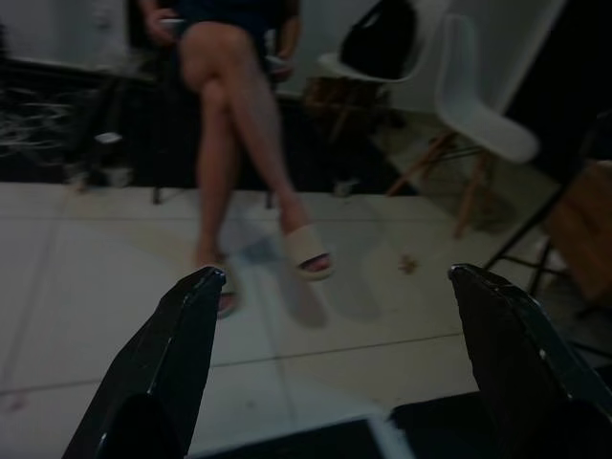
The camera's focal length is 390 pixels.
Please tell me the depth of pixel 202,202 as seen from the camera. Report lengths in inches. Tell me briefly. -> 37.5 in or so.
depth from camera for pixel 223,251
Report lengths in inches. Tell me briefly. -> Somewhere near 43.3 in.
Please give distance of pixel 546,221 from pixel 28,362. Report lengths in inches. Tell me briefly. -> Roughly 46.6 in.
